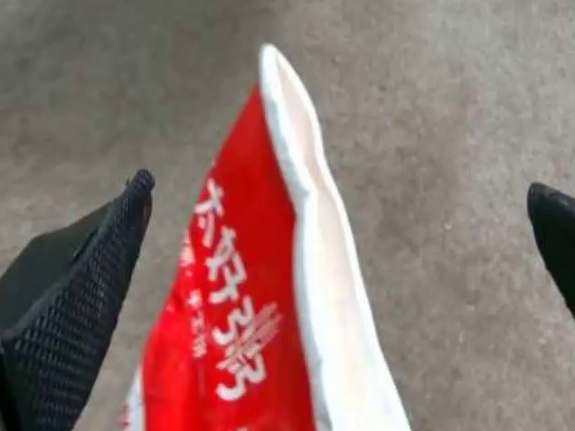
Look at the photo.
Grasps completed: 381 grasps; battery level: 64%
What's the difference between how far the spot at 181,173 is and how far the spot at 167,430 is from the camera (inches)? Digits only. 3.0
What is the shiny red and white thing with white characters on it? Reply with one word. Packet
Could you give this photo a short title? Packet Between Gripper Fingers
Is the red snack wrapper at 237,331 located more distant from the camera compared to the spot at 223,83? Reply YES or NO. NO
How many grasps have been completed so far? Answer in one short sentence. So far, 381 grasps have been completed.
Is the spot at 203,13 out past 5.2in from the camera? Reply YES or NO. YES
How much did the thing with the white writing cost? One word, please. Unknown
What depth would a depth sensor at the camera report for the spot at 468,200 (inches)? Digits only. 8.7
